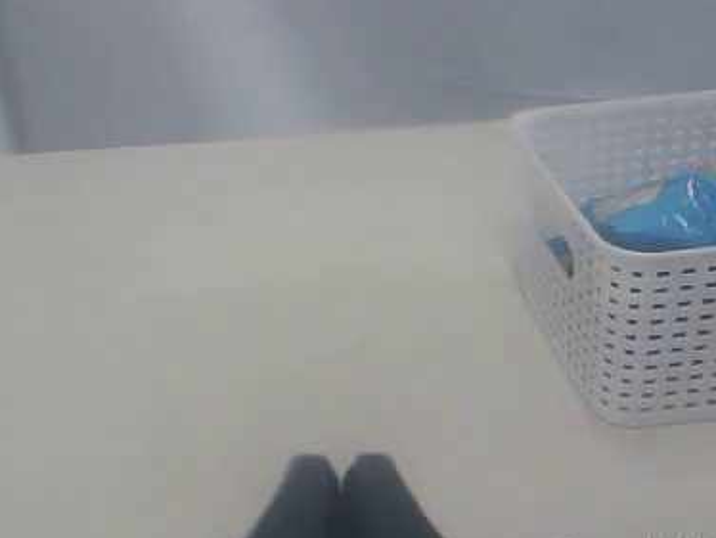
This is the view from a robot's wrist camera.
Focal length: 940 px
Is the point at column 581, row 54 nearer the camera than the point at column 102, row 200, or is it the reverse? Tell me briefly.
The point at column 102, row 200 is nearer.
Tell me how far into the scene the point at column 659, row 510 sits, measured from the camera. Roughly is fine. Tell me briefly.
The point at column 659, row 510 sits about 358 millimeters away.
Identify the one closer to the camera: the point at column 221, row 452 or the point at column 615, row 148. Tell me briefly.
The closer one is the point at column 221, row 452.
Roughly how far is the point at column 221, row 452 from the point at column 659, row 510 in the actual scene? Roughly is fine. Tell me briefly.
That's roughly 176 millimeters.
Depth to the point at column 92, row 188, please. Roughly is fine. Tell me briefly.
614 millimeters from the camera.
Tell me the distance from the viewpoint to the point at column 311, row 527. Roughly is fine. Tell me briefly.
Approximately 95 millimeters.
